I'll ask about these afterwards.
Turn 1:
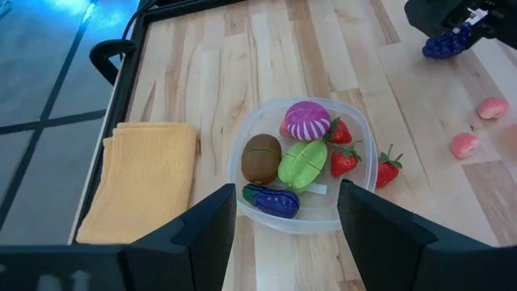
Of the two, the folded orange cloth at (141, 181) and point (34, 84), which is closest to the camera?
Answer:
folded orange cloth at (141, 181)
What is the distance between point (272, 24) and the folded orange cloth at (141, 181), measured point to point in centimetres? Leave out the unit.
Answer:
38.1
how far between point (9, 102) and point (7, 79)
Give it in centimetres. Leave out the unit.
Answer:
33.5
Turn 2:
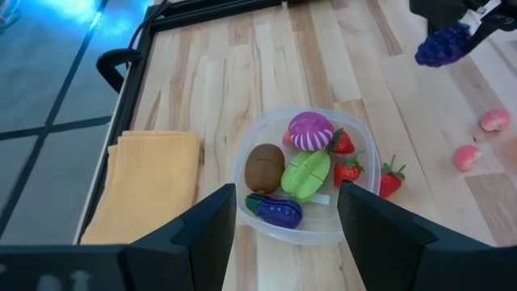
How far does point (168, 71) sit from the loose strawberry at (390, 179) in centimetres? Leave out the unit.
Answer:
45.4
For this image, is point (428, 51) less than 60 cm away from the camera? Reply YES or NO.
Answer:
YES
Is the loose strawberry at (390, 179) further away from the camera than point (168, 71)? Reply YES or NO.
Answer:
NO
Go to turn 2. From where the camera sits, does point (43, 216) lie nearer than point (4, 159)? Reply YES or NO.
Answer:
YES
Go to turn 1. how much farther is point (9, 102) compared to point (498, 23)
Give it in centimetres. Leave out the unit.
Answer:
170.9
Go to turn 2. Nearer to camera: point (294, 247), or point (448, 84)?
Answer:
point (294, 247)
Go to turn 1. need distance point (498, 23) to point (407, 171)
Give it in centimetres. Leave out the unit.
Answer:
19.0
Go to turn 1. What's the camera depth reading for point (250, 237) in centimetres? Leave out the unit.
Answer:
32.5
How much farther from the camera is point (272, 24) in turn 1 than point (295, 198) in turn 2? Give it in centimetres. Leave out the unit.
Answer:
19.6
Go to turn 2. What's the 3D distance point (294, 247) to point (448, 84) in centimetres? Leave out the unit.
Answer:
33.5
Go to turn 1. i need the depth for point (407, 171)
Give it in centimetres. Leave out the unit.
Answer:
32.7
